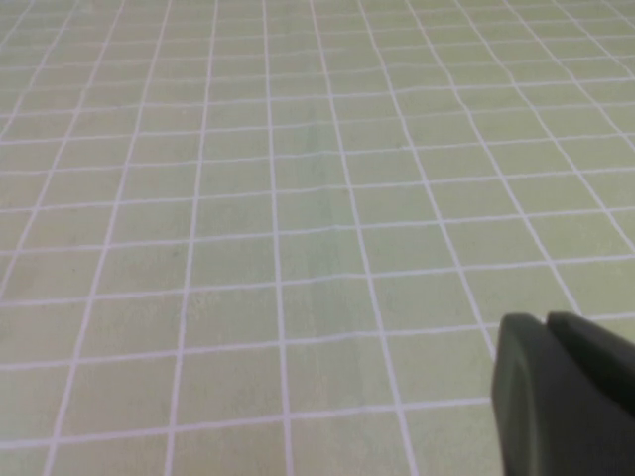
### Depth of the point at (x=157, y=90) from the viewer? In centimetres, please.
The point at (x=157, y=90) sits about 49.3 centimetres away.

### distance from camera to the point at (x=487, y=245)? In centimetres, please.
33.8 centimetres, roughly.

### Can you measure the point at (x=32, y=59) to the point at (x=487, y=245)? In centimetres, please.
approx 44.0 centimetres

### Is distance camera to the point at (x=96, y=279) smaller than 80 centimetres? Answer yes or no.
yes

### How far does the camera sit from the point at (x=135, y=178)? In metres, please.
The depth is 0.401 metres.

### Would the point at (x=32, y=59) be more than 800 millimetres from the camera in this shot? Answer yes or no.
no

